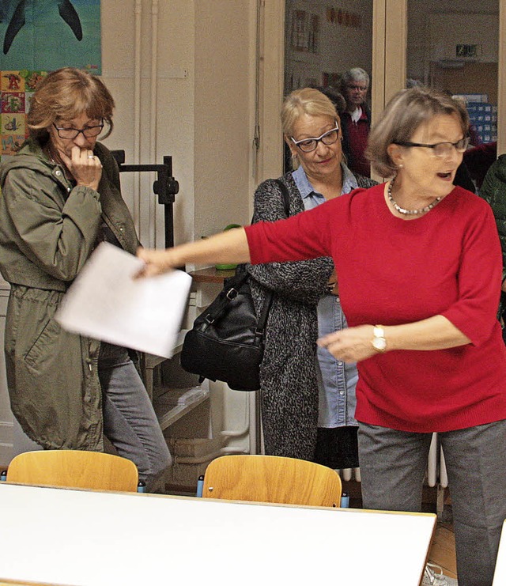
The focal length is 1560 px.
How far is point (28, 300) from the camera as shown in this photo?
464cm

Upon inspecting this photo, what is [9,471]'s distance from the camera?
391cm

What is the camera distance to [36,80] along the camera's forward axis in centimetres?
663

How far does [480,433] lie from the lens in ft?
11.6

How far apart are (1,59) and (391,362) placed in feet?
11.8

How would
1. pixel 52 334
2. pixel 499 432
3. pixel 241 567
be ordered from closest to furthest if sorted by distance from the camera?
pixel 241 567 → pixel 499 432 → pixel 52 334

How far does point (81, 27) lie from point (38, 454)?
9.59ft

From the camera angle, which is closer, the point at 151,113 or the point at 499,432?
the point at 499,432

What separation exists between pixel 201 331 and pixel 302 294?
55 cm

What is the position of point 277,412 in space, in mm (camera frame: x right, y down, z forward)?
(77, 370, 4837)

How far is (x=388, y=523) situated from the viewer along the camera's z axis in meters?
3.16

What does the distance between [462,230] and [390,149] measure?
28cm

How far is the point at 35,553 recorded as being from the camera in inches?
116

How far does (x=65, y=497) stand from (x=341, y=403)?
1.57 m

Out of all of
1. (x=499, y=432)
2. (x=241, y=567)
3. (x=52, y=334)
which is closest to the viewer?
(x=241, y=567)

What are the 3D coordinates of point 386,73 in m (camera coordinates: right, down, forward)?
(0.58, -0.95, 6.75)

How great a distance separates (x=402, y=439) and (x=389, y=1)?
11.1 ft

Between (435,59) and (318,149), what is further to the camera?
(435,59)

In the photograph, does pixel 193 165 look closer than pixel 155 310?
No

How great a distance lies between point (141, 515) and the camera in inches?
129

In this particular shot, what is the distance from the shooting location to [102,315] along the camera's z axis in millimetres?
3648

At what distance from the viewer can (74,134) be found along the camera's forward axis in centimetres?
465

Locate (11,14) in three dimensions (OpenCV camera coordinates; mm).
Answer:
(-1023, -1179, 6617)
